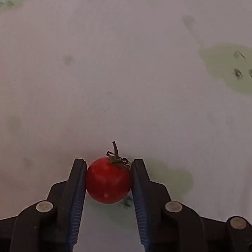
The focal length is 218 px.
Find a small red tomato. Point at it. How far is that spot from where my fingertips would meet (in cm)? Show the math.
Where the fingertips would meet: pixel (110, 166), depth ≈ 12.9 cm
Small red tomato: pixel (108, 180), depth ≈ 10.4 cm
Forward = object depth - fingertip depth = 10.4 - 12.9 = -2.5 cm
Right of the fingertips ≈ -0.1 cm
Down from the fingertips ≈ 0.0 cm
Total distance = √(forward² + right² + down²) = √((-2.5)² + (-0.1)² + 0.0²) = 2.5 cm
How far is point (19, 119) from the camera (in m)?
0.148
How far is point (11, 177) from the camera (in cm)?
13.4
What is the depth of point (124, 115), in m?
0.140
